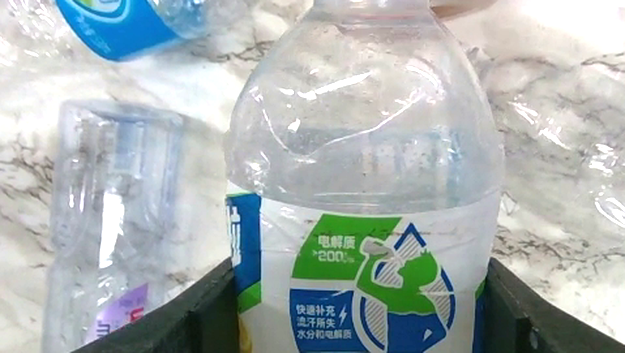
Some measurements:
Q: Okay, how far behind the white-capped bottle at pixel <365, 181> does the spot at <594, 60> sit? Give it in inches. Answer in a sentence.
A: The spot at <594, 60> is farther by 5.5 inches.
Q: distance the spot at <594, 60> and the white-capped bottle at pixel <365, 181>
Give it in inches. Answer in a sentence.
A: My estimate is 7.6 inches.
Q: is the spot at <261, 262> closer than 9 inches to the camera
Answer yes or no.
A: Yes.
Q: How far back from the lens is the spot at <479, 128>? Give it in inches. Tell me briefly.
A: Depth: 4.6 inches.
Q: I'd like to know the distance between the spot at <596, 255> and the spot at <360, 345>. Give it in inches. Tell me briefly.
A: Just about 7.7 inches.
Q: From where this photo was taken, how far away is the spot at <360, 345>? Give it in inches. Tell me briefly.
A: 4.6 inches or so.
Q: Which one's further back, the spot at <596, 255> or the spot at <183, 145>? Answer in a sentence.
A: That would be the spot at <183, 145>.
